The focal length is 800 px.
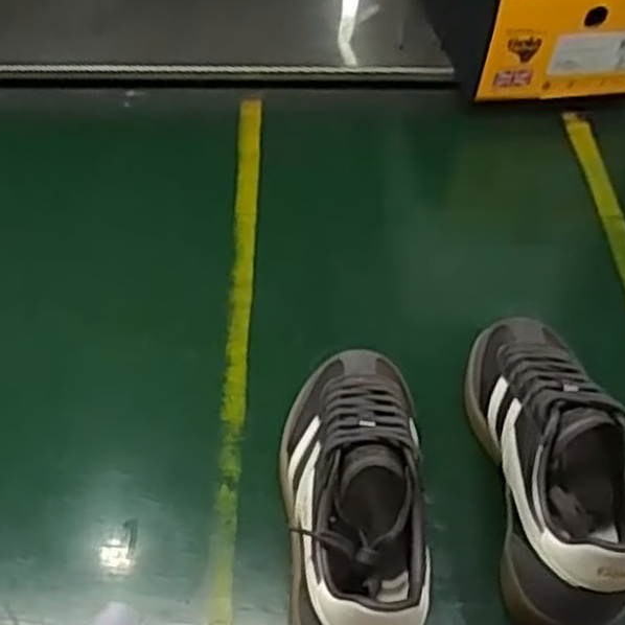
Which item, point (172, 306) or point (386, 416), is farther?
point (172, 306)

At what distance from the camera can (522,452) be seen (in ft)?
1.750

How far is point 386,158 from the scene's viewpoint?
0.958 meters

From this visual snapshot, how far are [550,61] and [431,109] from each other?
126 millimetres

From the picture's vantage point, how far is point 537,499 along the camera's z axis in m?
0.506

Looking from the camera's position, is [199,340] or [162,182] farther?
[162,182]

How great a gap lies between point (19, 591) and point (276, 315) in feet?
1.647

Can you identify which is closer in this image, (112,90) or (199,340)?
(199,340)

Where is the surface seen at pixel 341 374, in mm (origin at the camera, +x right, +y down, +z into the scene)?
(20, 48, 601)

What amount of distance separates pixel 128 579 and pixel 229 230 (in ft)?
1.211

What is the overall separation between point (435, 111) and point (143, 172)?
338 mm

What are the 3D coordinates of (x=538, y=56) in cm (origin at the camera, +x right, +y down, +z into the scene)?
(21.9, -24.4, 89.7)

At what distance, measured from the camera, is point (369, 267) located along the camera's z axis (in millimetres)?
962

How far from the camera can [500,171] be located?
0.965 meters

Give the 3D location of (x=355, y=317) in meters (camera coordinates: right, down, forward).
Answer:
(0.047, 0.010, 0.959)

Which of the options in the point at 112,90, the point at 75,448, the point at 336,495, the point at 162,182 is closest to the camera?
the point at 336,495

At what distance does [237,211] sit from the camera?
2.628 feet

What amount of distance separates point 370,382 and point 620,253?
0.336 m

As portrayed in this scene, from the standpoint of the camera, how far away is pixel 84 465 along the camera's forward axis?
22.66 inches

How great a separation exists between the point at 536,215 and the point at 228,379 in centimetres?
47.4

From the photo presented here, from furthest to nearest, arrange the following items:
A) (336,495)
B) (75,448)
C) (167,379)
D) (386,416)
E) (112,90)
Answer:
(112,90), (167,379), (75,448), (386,416), (336,495)

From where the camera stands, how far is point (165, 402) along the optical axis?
0.625 metres

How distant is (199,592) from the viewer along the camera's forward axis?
1.666 feet
